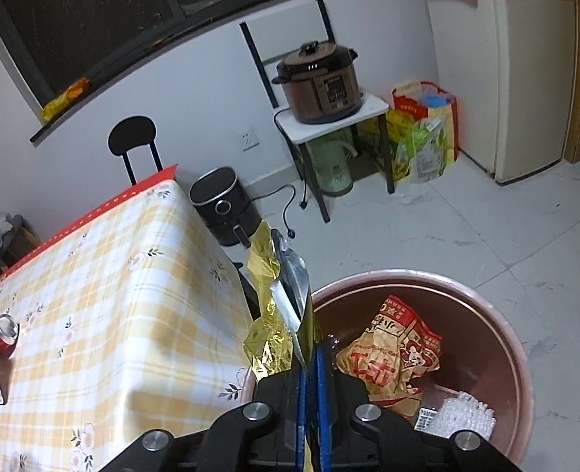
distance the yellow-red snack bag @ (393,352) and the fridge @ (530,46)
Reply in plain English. It's about 119.3 cm.
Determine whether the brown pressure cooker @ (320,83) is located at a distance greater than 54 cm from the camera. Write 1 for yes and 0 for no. 1
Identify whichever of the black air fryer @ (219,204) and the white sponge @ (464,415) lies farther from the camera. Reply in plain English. It would be the black air fryer.
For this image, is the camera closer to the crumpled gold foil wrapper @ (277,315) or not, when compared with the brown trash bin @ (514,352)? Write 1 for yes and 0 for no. 1
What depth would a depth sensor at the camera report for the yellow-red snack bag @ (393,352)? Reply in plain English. Roughly 26.6 cm from the viewpoint.
